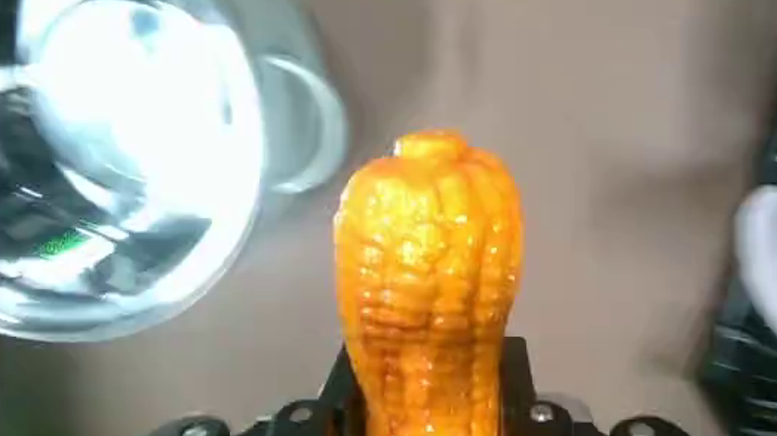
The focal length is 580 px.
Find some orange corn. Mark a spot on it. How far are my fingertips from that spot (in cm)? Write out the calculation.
Where the fingertips would meet: at (437, 362), depth ≈ 15.6 cm
Orange corn: at (429, 229), depth ≈ 11.7 cm
Forward = object depth − fingertip depth = 11.7 − 15.6 = -3.9 cm
Right of the fingertips ≈ 0.0 cm
Down from the fingertips ≈ -4.1 cm
Total distance = √(forward² + right² + down²) = √((-3.9)² + 0.0² + (-4.1)²) = 5.7 cm
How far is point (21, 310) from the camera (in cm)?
33.5
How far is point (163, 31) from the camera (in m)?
0.351
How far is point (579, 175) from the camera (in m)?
0.429
